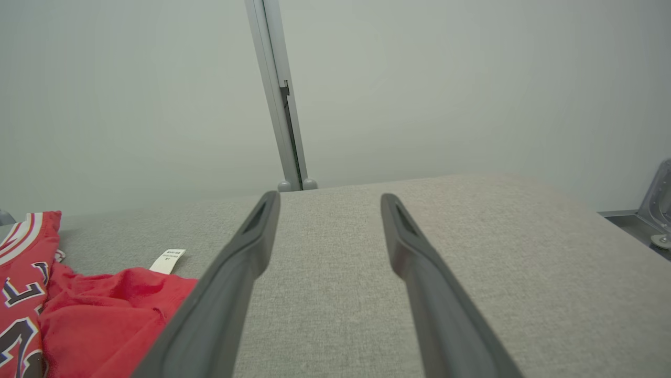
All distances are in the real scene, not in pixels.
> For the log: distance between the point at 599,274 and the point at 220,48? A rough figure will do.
Roughly 70 cm
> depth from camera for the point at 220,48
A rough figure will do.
Roughly 55 cm
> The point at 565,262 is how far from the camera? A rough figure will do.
Roughly 23 cm
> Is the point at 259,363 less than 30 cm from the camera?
Yes
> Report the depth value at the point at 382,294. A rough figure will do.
Roughly 22 cm
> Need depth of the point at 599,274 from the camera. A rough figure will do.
Roughly 21 cm
